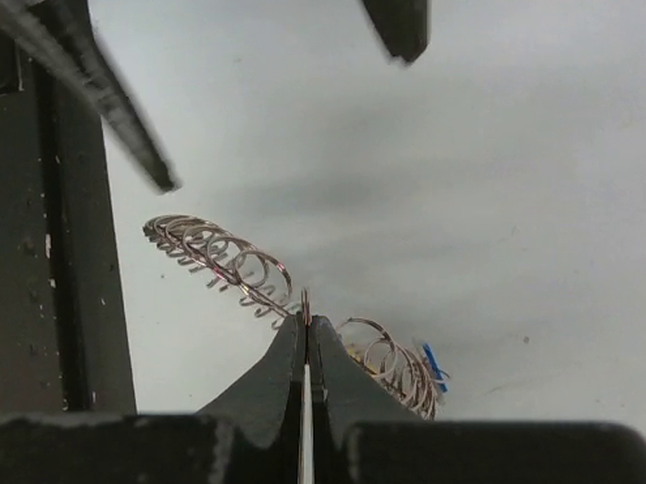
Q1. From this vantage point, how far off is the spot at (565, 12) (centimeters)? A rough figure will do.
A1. Somewhere near 37 cm.

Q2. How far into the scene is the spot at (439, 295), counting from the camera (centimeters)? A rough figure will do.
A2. Looks like 33 cm.

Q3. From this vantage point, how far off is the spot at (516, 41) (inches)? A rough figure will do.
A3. Estimated at 14 in.

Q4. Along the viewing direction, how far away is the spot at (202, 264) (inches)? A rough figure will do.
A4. Somewhere near 13 in.

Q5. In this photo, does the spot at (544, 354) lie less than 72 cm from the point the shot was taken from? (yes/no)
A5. Yes.

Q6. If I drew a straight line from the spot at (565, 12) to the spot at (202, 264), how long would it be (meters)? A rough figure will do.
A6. Roughly 0.31 m in a straight line.

